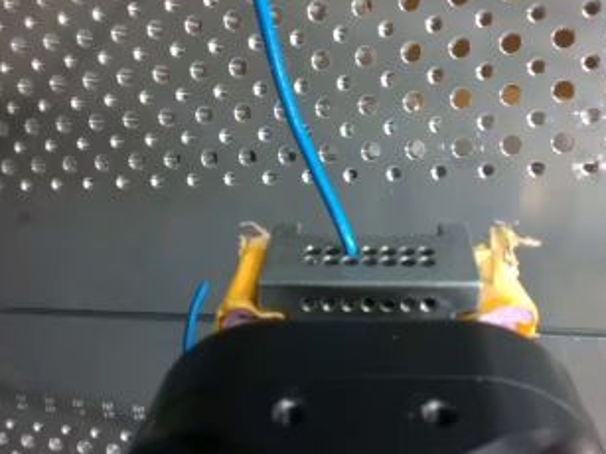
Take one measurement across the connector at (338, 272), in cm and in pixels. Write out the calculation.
Real size ≈ 4.1 cm
Endpoints: (263, 272), (476, 272)
Size in the image = 476 − 263 = 213 px
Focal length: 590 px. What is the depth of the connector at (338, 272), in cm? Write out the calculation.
Depth = focal length × real size / size in the image = 590 × 4.1 / 213 = 11.4 cm
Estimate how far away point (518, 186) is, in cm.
24.6
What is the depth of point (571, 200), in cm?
24.1
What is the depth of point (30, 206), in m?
0.315
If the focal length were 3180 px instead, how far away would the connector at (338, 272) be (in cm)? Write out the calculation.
Depth = focal length × real size / size in the image = 3180 × 4.1 / 213 = 61.2 cm
